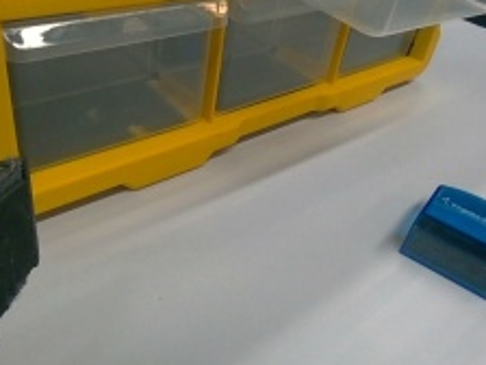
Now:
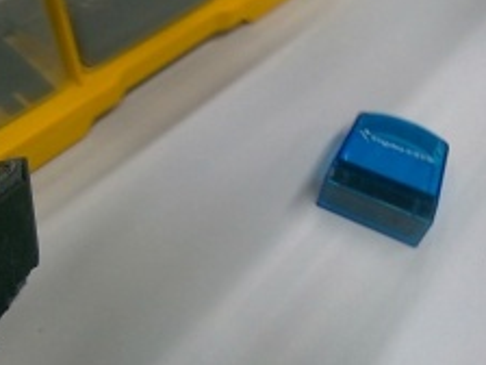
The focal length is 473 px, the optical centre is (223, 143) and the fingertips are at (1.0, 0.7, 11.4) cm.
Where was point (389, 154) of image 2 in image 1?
[467, 219]
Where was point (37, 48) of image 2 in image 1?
[177, 91]
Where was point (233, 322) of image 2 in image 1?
[324, 330]
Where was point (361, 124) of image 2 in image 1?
[441, 194]
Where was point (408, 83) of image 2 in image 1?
[478, 179]
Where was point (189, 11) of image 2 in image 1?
[298, 89]
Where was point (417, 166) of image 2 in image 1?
out of view
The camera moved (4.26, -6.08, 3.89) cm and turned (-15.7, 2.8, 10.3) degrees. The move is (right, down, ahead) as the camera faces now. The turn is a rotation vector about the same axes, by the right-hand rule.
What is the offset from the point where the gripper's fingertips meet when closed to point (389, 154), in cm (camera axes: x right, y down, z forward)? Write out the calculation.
Match in image 1: (467, 219)
Lens distortion: small
Corrected for the turn = (467, 219) rotated by (15.7, -2.8, -10.3) degrees = (438, 47)
Shift in y = 47 - 154 = -107 px
Pixels from centre = 47 - 143 = -96 px
Depth = (focal length × move down - pixels from centre × move ahead) / shift = (473 × (-6.08) - (-96) × 3.89) / (-107) = (-2875.84 - (-373.44)) / (-107) = -2502.4 / (-107) = 23.4 cm
Right of the camera = (x - centre x) × depth / focal length = (389 - 223) × 23.4 / 473 = 8.2 cm
Down from the camera = (y - centre y) × depth / focal length = (154 - 143) × 23.4 / 473 = 0.5 cm
Offset = (right, down, depth) - fingertips = (8.2, 0.5, 23.4) - (1.0, 0.7, 11.4) = (7.2, -0.2, 12.0) cm
Between the fingers? no
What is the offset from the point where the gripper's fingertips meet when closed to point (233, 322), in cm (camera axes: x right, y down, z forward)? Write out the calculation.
Match in image 1: (324, 330)
Lens distortion: small
Corrected for the turn = (324, 330) rotated by (15.7, -2.8, -10.3) degrees = (313, 174)
Shift in y = 174 - 322 = -148 px
Pixels from centre = 174 - 143 = 31 px
Depth = (focal length × move down - pixels from centre × move ahead) / shift = (473 × (-6.08) - 31 × 3.89) / (-148) = (-2875.84 - 120.59) / (-148) = -2996.43 / (-148) = 20.2 cm
Right of the camera = (x - centre x) × depth / focal length = (233 - 223) × 20.2 / 473 = 0.4 cm
Down from the camera = (y - centre y) × depth / focal length = (322 - 143) × 20.2 / 473 = 7.6 cm
Offset = (right, down, depth) - fingertips = (0.4, 7.6, 20.2) - (1.0, 0.7, 11.4) = (-0.6, 6.9, 8.8) cm
Between the fingers? no
